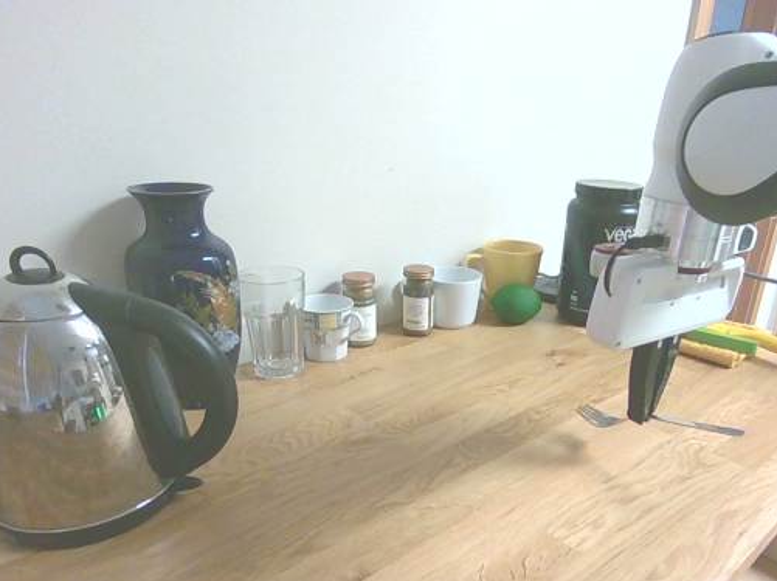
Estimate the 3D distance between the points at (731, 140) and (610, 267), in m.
0.145
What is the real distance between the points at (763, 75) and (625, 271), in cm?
17.5
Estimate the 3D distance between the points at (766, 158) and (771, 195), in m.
0.024
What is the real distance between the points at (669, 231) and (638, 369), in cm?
14.6
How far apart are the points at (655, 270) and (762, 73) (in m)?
0.177
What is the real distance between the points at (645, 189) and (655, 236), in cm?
4.7
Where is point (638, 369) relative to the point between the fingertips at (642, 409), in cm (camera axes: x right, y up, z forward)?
-1.3, 4.2, -2.7
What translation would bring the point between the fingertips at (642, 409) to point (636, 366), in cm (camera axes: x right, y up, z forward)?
-1.4, 4.5, -2.6
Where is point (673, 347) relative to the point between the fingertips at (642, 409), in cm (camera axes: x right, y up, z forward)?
2.2, 6.4, -3.0
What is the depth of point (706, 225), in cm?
51.5
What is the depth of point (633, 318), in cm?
53.0
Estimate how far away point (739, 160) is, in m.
0.385
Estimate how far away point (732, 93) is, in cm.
38.5
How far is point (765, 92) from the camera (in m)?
0.372
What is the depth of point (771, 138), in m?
0.371
